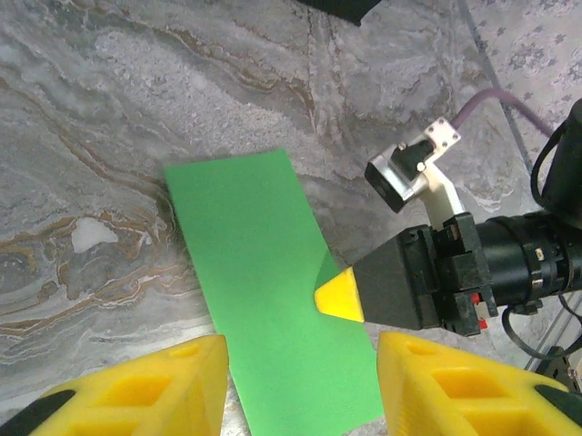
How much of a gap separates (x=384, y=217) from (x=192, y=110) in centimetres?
18.9

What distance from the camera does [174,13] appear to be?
0.25m

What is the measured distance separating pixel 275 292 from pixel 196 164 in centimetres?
9.6

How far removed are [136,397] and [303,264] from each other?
0.580ft

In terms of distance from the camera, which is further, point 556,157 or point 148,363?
point 556,157

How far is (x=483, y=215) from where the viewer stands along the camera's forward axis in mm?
431

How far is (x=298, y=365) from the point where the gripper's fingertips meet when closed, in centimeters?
14.4

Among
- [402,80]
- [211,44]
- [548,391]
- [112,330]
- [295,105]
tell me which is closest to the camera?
[548,391]

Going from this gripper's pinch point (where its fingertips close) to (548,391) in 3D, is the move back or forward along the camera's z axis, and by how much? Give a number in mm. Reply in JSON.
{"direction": "back", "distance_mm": 31}

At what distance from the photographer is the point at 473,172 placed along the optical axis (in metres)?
0.44

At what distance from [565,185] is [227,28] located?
253mm

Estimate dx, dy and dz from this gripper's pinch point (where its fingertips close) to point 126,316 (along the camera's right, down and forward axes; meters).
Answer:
(-0.092, 0.018, 0.097)

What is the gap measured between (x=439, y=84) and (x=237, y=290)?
38.1 centimetres

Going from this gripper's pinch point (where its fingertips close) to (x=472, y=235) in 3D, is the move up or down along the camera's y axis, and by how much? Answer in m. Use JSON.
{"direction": "up", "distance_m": 0.026}

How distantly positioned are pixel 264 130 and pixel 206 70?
58 millimetres

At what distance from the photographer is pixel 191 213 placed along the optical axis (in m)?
0.22

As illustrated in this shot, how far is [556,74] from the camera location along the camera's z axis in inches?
20.84

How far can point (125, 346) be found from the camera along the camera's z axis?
7.34 inches

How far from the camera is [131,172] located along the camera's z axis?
8.23 inches

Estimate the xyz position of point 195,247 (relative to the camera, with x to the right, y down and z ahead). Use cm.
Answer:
(-6.0, 1.7, 21.4)

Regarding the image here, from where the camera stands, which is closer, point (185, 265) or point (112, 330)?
point (112, 330)

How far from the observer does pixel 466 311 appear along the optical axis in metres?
0.19

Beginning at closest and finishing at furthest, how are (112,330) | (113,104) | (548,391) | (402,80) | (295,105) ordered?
(548,391)
(112,330)
(113,104)
(295,105)
(402,80)

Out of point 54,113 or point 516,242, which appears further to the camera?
point 516,242

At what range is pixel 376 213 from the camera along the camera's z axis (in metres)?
0.32

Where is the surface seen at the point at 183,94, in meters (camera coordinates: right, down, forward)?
(-0.076, -0.084, 0.240)

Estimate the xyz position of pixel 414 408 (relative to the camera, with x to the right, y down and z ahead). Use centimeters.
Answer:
(2.2, 3.6, 6.7)
